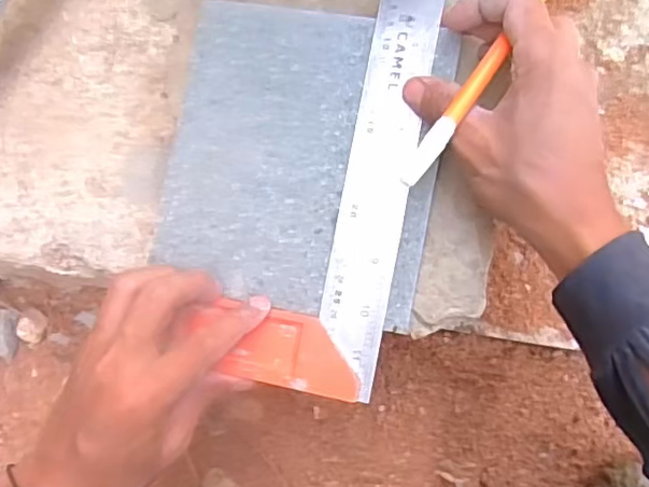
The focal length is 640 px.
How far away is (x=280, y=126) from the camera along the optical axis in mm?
376

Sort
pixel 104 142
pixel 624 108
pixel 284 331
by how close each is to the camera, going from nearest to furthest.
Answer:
pixel 284 331 → pixel 104 142 → pixel 624 108

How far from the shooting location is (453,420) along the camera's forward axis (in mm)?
488

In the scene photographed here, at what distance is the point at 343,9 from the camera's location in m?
0.40

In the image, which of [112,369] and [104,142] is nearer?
[112,369]

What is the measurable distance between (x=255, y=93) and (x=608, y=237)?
0.21m

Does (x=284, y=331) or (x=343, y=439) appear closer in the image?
(x=284, y=331)

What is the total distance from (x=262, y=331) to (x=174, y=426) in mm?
69

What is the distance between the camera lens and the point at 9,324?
54.7 cm

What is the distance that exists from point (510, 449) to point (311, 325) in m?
0.22

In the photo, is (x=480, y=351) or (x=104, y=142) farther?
(x=480, y=351)

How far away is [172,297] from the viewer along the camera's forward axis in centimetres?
33.2

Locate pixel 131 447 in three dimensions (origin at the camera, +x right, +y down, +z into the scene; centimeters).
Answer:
(-9.5, 10.1, 31.9)

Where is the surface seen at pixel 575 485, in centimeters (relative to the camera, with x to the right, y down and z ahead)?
(18.9, 18.2, 47.9)

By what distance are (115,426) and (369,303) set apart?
0.478ft

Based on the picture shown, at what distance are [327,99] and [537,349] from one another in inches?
9.32

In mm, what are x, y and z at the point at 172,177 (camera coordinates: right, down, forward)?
(-91, -40, 386)

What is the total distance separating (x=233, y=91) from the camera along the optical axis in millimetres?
382

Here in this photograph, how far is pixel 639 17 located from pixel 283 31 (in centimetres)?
27.1

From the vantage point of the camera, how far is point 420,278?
372 millimetres

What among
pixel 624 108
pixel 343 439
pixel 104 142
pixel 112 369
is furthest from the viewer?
pixel 343 439

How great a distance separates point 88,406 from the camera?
32.2 centimetres

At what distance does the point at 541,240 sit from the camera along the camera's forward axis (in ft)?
0.99
